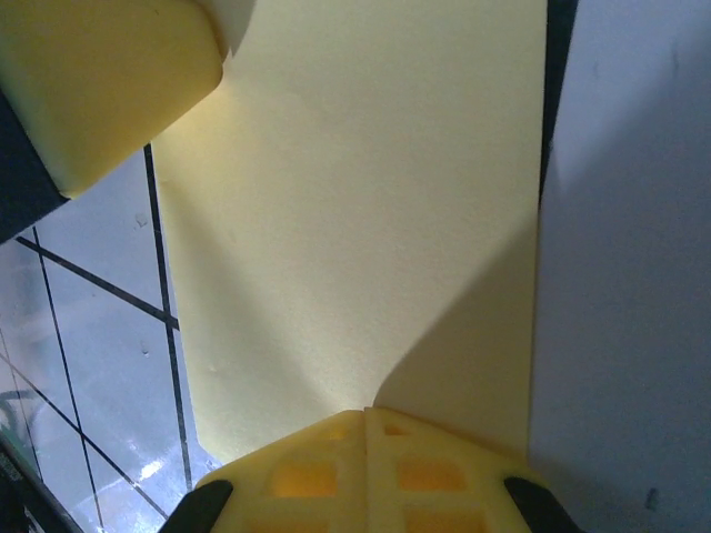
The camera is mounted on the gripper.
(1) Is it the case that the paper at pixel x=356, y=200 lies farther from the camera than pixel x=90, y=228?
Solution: nope
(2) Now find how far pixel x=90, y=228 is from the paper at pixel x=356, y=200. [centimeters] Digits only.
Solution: 11.8
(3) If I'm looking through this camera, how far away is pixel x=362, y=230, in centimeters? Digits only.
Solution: 8.1
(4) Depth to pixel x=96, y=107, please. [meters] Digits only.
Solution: 0.070
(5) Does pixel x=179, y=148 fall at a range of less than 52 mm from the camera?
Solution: nope
